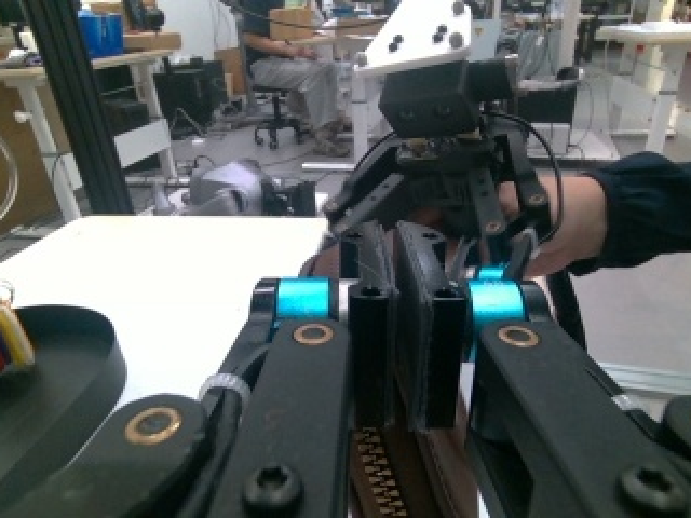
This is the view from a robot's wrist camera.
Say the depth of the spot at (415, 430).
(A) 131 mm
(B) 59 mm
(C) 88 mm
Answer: C
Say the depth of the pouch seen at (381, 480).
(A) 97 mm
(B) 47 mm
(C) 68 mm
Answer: A
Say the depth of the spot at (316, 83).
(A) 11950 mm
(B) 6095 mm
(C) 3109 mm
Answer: C
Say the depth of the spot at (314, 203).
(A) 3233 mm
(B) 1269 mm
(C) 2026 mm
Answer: C
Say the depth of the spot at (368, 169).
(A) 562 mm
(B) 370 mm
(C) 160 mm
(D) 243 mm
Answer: D
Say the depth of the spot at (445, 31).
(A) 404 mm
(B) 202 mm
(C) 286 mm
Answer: B
